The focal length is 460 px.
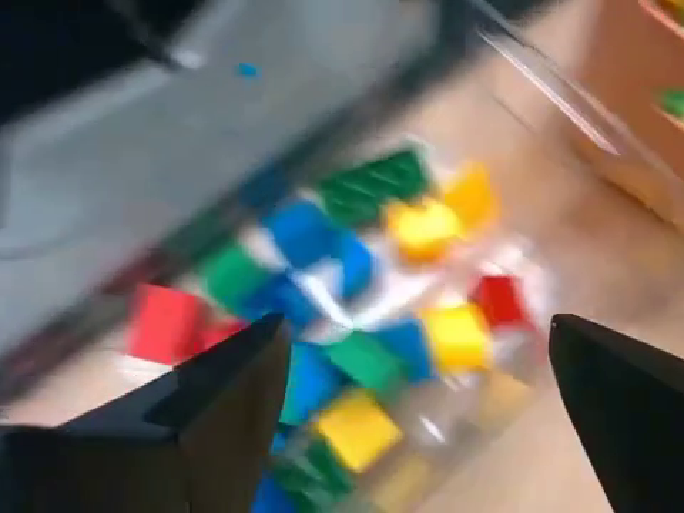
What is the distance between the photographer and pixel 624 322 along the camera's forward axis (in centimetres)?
24.1

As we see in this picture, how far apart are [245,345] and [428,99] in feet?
0.804

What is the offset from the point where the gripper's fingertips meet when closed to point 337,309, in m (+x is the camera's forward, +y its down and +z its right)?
(0.139, 0.008, -0.021)

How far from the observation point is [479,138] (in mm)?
279

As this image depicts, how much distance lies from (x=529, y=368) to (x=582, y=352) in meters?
0.165

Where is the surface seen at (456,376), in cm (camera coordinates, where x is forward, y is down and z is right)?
(24.0, 6.4, 6.1)

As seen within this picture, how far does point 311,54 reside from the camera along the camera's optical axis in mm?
301

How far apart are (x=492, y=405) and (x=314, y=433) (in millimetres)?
94

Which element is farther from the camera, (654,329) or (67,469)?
(654,329)

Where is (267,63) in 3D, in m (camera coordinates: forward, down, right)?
(0.305, -0.126, -0.048)

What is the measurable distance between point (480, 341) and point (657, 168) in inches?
4.85

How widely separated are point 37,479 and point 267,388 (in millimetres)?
52

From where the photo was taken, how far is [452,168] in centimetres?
27.6

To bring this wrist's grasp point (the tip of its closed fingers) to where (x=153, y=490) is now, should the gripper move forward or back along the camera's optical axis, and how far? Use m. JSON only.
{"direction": "back", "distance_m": 0.054}

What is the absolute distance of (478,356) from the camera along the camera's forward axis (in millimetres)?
225

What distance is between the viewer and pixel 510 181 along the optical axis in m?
0.270

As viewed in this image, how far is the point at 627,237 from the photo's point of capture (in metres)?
0.253

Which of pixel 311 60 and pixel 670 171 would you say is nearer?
pixel 670 171

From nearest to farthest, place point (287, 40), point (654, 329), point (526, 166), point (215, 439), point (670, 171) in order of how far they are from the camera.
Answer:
1. point (215, 439)
2. point (670, 171)
3. point (654, 329)
4. point (526, 166)
5. point (287, 40)

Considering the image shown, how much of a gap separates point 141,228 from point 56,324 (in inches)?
2.49

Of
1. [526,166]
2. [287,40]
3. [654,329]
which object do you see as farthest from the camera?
[287,40]

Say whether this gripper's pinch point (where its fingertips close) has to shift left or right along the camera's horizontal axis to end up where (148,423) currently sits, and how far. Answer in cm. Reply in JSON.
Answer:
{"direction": "left", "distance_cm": 4.3}

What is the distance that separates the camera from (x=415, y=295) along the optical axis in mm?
252

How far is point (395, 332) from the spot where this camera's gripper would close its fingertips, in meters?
0.115

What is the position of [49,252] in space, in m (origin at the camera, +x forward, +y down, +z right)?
(0.284, -0.002, -0.172)

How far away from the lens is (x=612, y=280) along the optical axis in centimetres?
24.8

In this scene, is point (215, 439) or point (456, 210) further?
point (456, 210)
